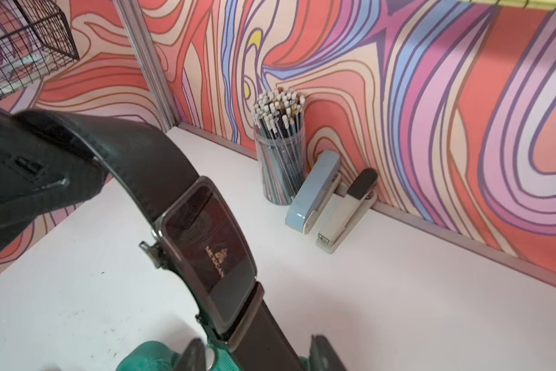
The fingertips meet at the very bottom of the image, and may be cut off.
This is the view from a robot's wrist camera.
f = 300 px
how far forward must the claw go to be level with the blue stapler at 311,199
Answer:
It's 37.8 centimeters.
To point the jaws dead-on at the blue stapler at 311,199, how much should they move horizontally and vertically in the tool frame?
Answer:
Move the gripper 8.3 centimeters right and 16.0 centimeters down.
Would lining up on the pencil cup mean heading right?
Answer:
yes
